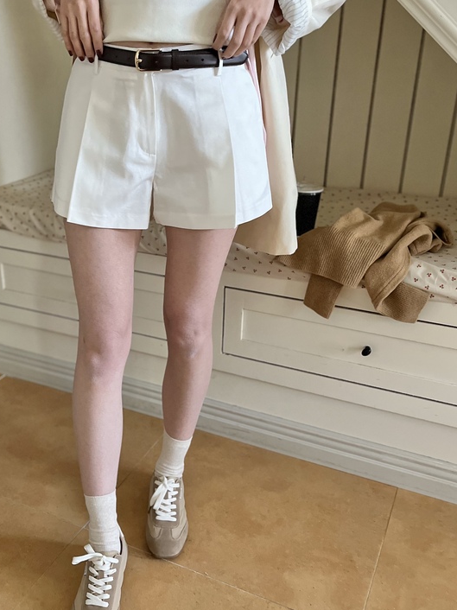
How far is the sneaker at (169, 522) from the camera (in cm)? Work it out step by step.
Edges: (172, 478), (163, 559)
Actual span across the view ≈ 18.5 cm
Span in pixels = √((172 - 163)² + (559 - 478)²) = 81 px
Focal length ≈ 650 px
Distance from the camera = focal length · actual span / span in pixels = 650 · 18.5 / 81 = 148.5 cm
